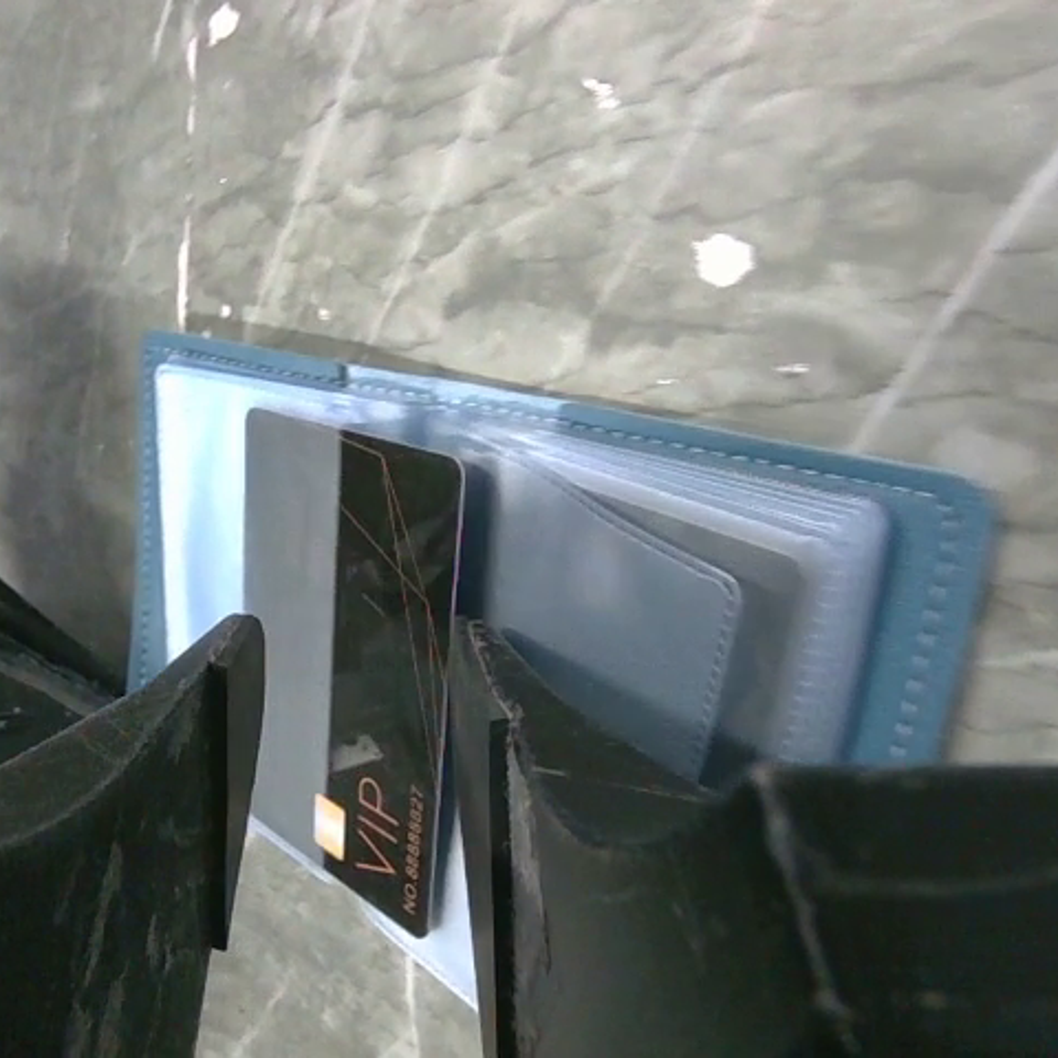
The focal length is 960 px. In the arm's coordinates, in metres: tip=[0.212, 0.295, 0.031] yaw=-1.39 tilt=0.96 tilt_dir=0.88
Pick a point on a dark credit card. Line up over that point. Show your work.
Dark credit card: at (400, 483)
Where the gripper would land: (417, 624)
Offset right in the picture: about -0.004 m
Offset up in the picture: about 0.023 m
Picture right, in the arm's axes = (cos(yaw), sin(yaw)) = (cos(-1.39), sin(-1.39)) = (0.180, -0.984)
Picture up, in the arm's axes = (-sin(yaw), cos(yaw)) = (0.984, 0.180)
Move = offset right * picture right + offset up * picture up = -0.004 * (0.180, -0.984) + 0.023 * (0.984, 0.180) = (0.022, 0.008) m
Target = tip + move = (0.212, 0.295) + (0.022, 0.008) = (0.234, 0.303) m
Length of the move = sqrt(0.022^2 + 0.008^2) = 0.023 m
Lined up before the move (within 0.02 m)? 0.023 >= 0.02, so no
